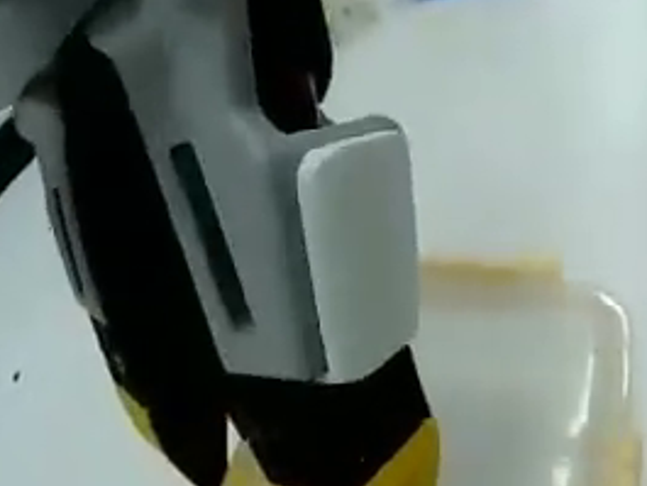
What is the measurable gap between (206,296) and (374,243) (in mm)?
25

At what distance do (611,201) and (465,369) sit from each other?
0.136 meters

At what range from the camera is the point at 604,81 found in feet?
1.190

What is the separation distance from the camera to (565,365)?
0.205m

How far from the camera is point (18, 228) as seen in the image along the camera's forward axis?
2.231ft

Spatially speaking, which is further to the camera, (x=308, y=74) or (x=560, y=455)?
(x=560, y=455)

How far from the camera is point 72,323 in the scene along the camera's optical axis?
15.96 inches

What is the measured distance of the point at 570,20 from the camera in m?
0.475

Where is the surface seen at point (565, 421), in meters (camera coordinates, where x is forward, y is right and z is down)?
(0.186, 0.097, 0.073)

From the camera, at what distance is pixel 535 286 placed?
242mm

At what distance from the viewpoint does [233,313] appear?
0.225ft

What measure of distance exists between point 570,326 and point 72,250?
206mm

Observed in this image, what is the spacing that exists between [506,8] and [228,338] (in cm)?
61.2

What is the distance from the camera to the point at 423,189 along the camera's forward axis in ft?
1.110

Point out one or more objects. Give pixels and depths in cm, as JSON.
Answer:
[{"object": "yellow latch", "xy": [479, 274], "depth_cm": 25.8}, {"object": "smooth white counter", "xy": [516, 86], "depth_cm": 39.8}]

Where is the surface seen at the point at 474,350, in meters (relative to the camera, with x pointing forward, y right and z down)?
(0.231, 0.070, 0.050)

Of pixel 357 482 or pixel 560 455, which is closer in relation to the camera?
pixel 357 482

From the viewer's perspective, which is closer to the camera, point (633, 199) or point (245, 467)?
point (245, 467)
